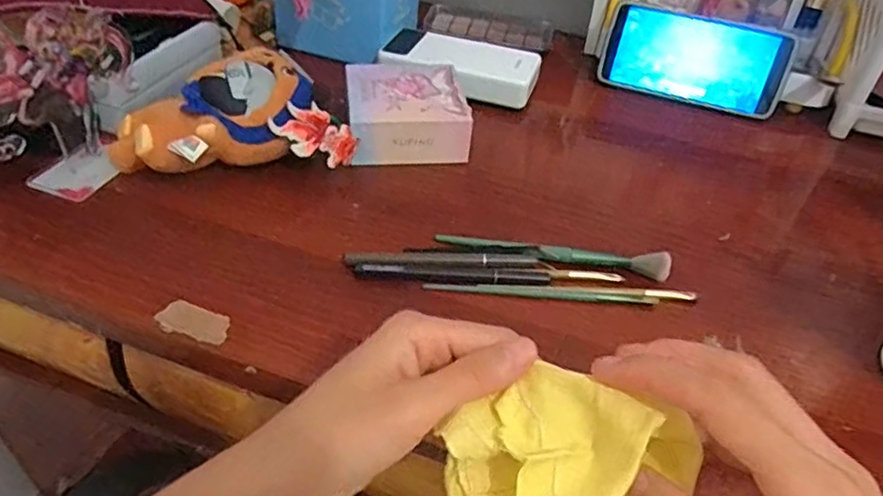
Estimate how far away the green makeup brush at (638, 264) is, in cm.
42.6
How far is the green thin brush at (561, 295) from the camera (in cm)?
40.5
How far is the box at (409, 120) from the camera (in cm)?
52.0
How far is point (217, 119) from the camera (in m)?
0.436
